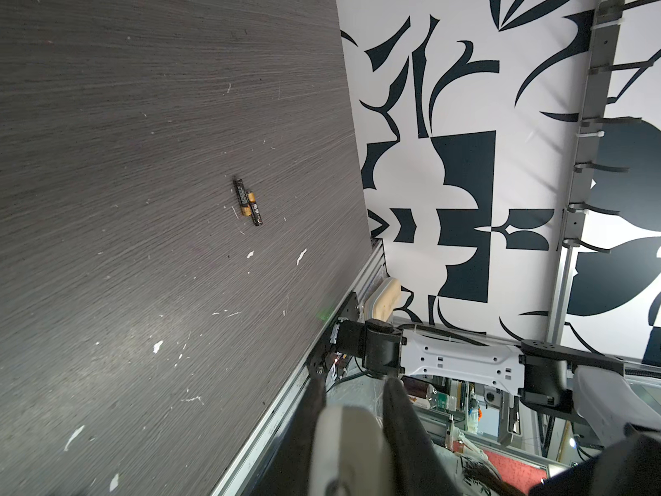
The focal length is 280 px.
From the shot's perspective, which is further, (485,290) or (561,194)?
(485,290)

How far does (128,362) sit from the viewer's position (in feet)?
0.876

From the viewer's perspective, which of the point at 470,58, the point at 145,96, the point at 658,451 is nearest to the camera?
the point at 658,451

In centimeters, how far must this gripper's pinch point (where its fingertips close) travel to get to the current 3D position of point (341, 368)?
54.4

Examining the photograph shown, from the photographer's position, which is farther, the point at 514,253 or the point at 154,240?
the point at 514,253

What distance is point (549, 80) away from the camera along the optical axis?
1.529ft

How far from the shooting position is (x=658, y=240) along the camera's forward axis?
49.2 cm

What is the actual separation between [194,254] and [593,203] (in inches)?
28.01

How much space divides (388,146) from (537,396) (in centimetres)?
54.5

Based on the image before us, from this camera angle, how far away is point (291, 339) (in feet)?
1.532

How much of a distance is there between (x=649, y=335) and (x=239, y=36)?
962 millimetres

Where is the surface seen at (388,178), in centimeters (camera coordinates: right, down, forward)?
(15.5, -16.9, 70.4)

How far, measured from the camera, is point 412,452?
0.063 meters

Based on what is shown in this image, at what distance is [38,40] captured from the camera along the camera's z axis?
0.202 metres

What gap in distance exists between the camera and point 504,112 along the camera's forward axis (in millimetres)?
521

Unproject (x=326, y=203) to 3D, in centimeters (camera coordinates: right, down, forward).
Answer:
(-0.5, -8.2, 53.5)

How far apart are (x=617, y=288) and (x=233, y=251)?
784 mm

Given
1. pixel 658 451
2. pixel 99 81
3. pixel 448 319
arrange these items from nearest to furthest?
pixel 658 451
pixel 99 81
pixel 448 319

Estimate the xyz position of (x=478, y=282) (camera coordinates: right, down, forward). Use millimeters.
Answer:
(399, 86, 717)

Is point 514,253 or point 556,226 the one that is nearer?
point 556,226

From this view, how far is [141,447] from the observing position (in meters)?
0.284

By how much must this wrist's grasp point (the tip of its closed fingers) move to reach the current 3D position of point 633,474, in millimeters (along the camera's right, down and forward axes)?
(109, 34, 4)

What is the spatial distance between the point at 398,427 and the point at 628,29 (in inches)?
26.47

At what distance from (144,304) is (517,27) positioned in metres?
0.680

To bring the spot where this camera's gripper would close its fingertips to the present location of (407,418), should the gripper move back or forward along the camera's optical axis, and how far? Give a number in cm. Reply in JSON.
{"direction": "back", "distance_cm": 2.2}

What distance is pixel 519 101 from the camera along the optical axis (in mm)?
502

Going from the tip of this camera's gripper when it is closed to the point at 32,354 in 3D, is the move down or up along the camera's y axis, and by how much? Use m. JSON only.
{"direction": "down", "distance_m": 0.022}
